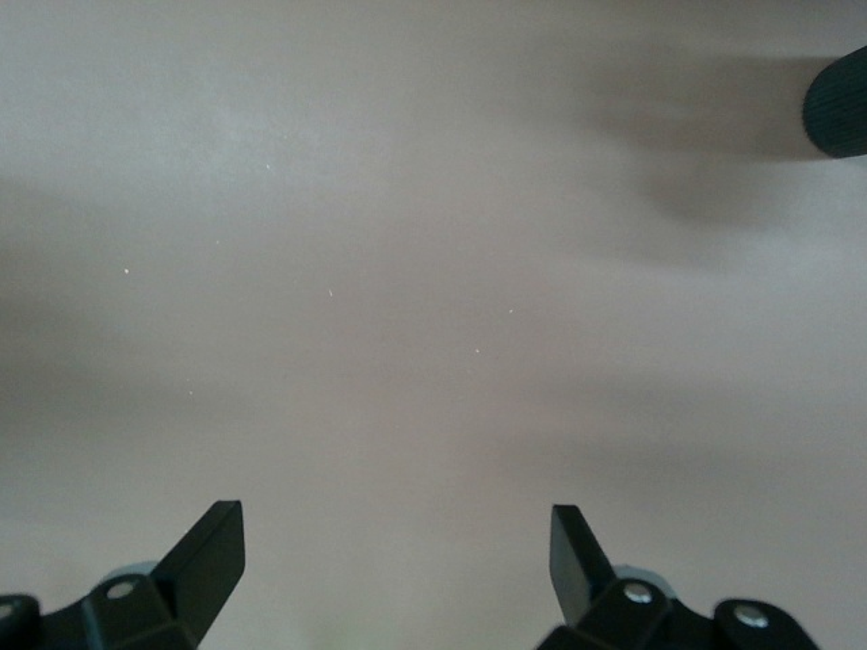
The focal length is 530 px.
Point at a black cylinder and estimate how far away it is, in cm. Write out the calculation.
Pixel: (835, 102)
Opposite edges: (835, 61), (835, 157)
Apparent span = 157 - 61 = 96 px
True span ≈ 8.6 cm
Depth = focal length * true span / apparent span = 530 * 8.6 / 96 = 47.5 cm
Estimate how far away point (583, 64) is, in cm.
51.0
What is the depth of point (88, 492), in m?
0.604
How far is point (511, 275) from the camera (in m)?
0.548
